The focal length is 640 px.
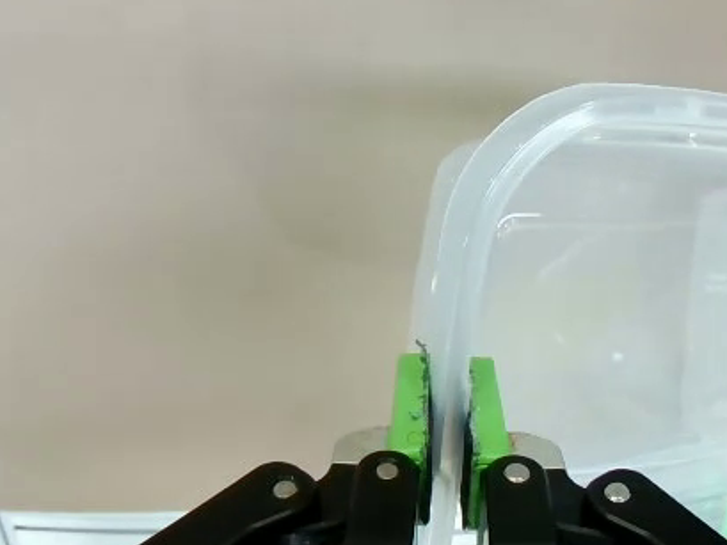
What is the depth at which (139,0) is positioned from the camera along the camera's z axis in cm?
30.5

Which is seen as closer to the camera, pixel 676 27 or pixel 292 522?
pixel 292 522

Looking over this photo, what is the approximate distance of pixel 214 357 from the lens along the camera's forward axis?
0.361 m

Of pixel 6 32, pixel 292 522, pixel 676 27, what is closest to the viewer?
pixel 292 522

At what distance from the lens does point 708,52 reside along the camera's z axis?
1.145 feet

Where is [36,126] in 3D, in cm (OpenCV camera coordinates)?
(-17.9, -7.7, 31.4)

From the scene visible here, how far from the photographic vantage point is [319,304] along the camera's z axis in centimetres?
36.0

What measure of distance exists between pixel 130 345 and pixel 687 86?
368mm

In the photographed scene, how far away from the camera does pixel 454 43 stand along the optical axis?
13.04 inches

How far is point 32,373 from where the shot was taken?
349mm

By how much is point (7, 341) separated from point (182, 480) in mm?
136

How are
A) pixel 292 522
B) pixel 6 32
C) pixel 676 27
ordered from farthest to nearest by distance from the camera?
pixel 676 27 > pixel 6 32 > pixel 292 522

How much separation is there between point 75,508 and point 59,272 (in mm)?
160

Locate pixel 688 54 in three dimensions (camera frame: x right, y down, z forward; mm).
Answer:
(201, -135, 348)

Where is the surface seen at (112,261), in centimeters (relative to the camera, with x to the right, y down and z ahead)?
(-13.9, -0.5, 33.9)

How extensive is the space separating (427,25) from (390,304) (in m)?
0.156

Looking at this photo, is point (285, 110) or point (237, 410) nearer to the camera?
point (285, 110)

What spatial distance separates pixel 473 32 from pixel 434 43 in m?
0.023

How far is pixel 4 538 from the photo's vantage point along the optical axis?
533mm

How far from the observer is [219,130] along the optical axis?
1.077 feet

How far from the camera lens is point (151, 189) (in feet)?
1.087

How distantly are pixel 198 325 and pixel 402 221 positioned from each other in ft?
0.422

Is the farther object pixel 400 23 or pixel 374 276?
pixel 374 276
